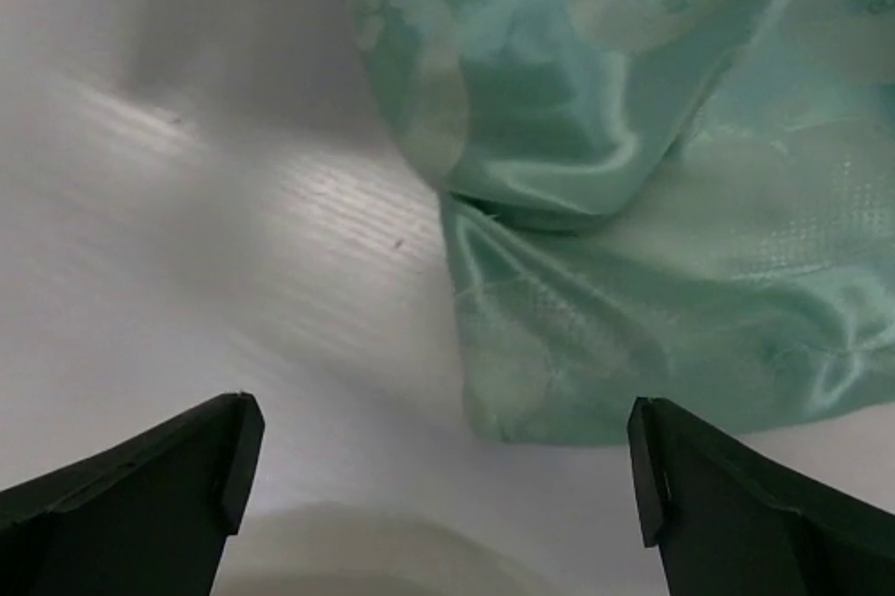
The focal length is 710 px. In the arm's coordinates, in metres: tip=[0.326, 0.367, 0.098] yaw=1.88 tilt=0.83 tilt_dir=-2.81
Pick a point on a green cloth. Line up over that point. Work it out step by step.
Green cloth: pixel (716, 131)
Going straight down, the gripper lands at: (457, 374)
Gap right in the picture ~ 0.078 m
Gap up in the picture ~ 0.075 m
Picture right, in the arm's axes = (cos(yaw), sin(yaw)) = (cos(1.88), sin(1.88)) = (-0.304, 0.953)
Picture up, in the arm's axes = (-sin(yaw), cos(yaw)) = (-0.953, -0.304)
Move = gap right * picture right + gap up * picture up = 0.078 * (-0.304, 0.953) + 0.075 * (-0.953, -0.304) = (-0.095, 0.052) m
New position = tip + move = (0.326, 0.367) + (-0.095, 0.052) = (0.231, 0.419) m
Length of the move = sqrt((-0.095)**2 + 0.052**2) = 0.108 m
Lined up before moving (within 0.02 m)? 0.108 >= 0.02, so no
